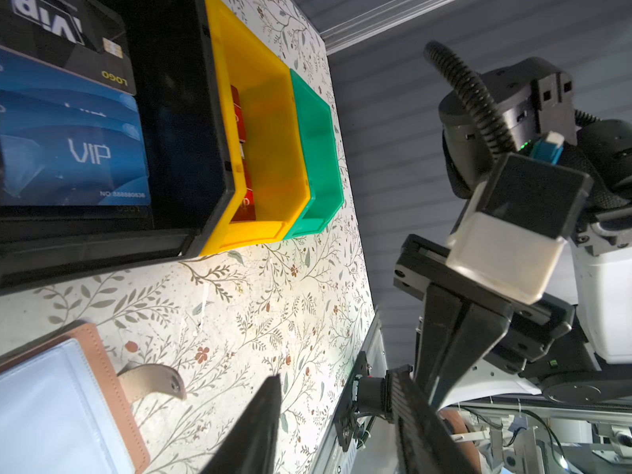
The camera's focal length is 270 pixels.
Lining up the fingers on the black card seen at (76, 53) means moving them 16 centimeters to the left and 11 centimeters up.
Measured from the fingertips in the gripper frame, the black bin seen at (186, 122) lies 11 centimeters to the left, 7 centimeters up and 14 centimeters forward.
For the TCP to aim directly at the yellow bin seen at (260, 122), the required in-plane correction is 8 centimeters to the left and 6 centimeters up.
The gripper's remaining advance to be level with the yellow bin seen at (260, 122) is 26 centimeters.
